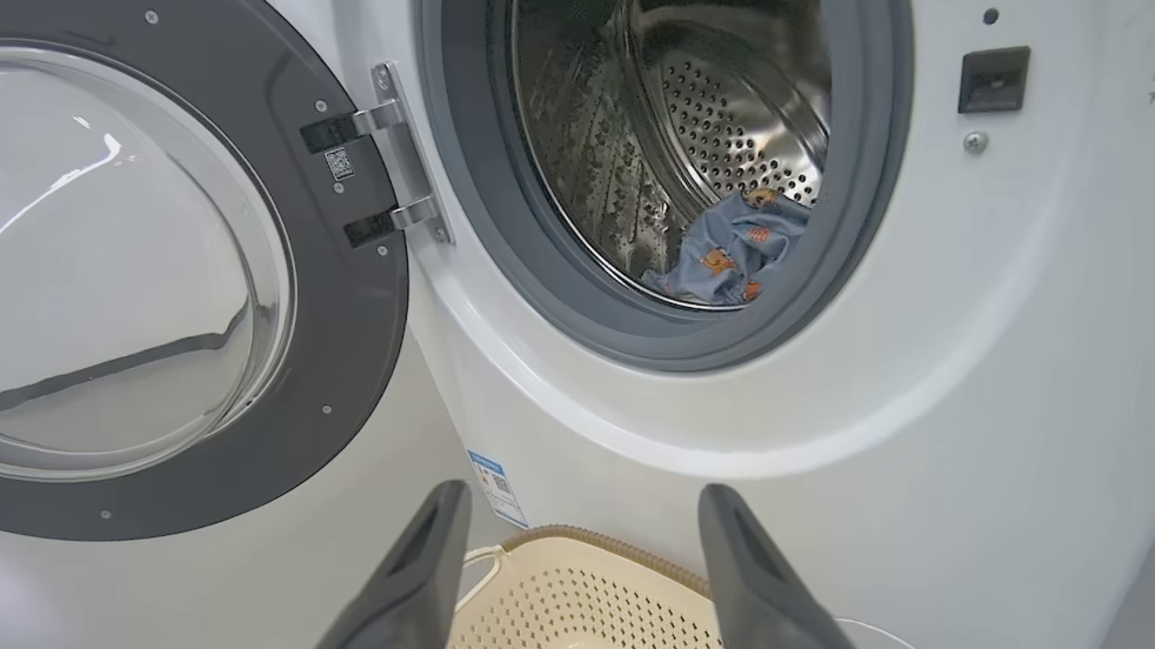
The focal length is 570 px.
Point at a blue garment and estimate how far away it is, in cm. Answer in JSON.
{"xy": [741, 236], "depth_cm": 42.0}
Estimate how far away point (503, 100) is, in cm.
43.8
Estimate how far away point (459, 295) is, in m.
0.514
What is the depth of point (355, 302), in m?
0.467
